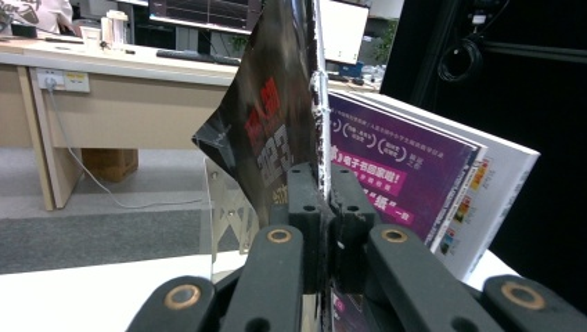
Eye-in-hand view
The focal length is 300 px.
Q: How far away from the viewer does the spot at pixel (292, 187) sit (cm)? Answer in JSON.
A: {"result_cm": 9.3}
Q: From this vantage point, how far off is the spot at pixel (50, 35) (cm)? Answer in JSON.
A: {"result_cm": 141.4}
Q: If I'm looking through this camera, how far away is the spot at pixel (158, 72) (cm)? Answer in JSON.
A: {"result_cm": 129.6}
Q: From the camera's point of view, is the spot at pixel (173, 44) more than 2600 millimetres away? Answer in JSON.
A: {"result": true}
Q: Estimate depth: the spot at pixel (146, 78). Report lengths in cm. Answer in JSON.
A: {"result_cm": 130.1}
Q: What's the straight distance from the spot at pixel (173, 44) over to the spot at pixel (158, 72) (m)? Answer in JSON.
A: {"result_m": 3.132}
